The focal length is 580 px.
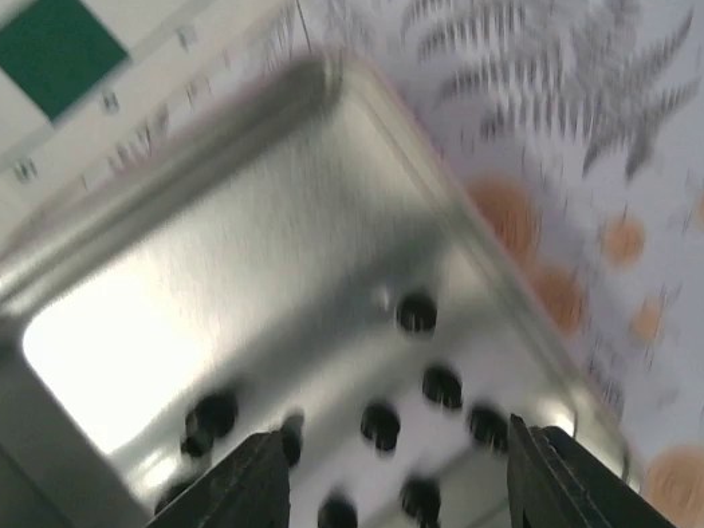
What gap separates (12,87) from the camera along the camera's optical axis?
0.687 ft

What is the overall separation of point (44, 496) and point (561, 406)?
202mm

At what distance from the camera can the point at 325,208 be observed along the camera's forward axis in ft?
0.72

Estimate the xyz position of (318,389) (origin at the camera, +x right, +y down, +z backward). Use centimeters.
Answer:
(-1.2, 4.9, -22.5)

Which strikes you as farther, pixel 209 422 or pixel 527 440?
pixel 209 422

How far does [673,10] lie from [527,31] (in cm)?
6.3

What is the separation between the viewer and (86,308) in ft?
0.71

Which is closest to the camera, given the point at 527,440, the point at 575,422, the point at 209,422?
the point at 527,440

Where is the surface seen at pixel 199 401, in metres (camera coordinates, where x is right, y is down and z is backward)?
(-0.057, 0.052, -0.223)

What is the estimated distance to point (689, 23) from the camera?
0.726 feet

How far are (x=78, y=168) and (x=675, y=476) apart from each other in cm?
27.2

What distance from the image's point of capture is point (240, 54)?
213mm

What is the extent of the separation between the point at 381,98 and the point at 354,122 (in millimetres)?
14

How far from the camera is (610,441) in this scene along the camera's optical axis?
236 millimetres

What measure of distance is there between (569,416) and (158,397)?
0.16 m

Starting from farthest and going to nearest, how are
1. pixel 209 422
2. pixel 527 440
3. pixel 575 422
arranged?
pixel 575 422
pixel 209 422
pixel 527 440

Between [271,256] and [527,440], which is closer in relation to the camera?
[527,440]

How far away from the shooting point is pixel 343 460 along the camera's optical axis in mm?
229

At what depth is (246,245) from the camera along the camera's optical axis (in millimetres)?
219

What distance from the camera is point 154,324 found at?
0.22 m

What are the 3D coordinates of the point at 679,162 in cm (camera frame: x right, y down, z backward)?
(13.6, -4.2, -22.7)

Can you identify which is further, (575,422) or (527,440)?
(575,422)

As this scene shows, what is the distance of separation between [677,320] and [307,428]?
16.1 cm
